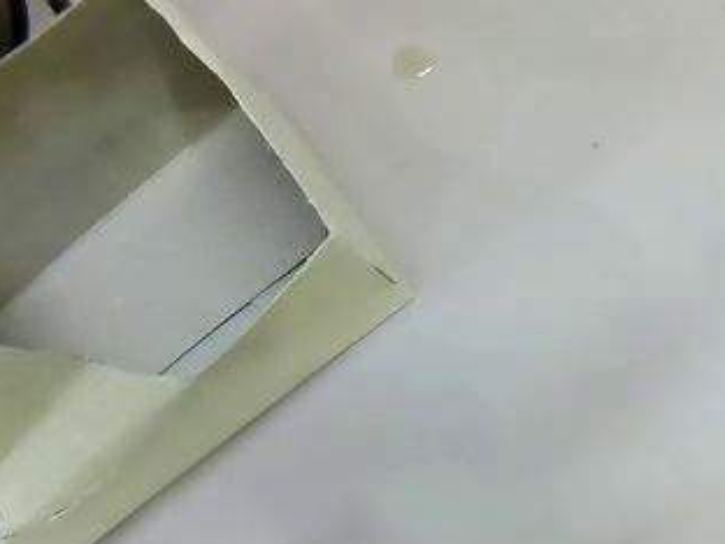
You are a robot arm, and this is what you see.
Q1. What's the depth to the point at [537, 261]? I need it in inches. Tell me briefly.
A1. The point at [537, 261] is at a depth of 9.5 inches.

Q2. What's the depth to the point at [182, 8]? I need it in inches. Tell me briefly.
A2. The point at [182, 8] is at a depth of 11.3 inches.

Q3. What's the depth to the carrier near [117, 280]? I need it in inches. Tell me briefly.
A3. The carrier near [117, 280] is at a depth of 10.6 inches.

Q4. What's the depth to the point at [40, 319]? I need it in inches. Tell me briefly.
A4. The point at [40, 319] is at a depth of 10.8 inches.

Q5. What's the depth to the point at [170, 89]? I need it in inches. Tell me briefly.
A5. The point at [170, 89] is at a depth of 9.4 inches.

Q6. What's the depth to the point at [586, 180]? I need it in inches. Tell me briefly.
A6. The point at [586, 180] is at a depth of 9.5 inches.

